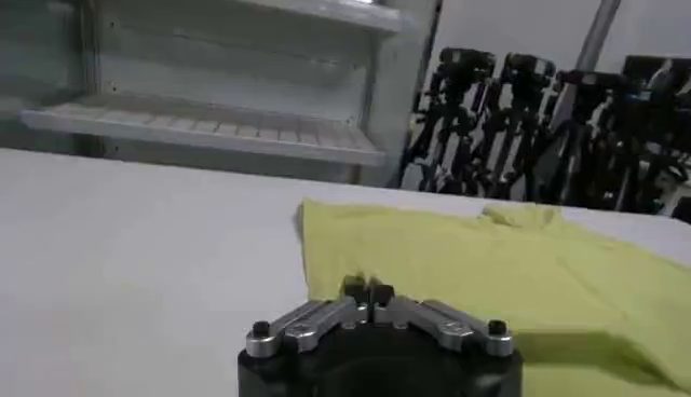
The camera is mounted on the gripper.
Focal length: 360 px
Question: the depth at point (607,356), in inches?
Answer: Looks like 11.0 in.

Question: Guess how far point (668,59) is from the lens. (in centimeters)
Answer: 151.5 cm or so.

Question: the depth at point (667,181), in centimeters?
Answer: It's 131.5 cm away.

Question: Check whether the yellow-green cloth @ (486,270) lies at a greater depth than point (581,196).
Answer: no

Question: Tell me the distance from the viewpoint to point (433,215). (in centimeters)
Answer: 49.7 cm or so.

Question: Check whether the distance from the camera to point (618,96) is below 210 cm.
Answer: yes

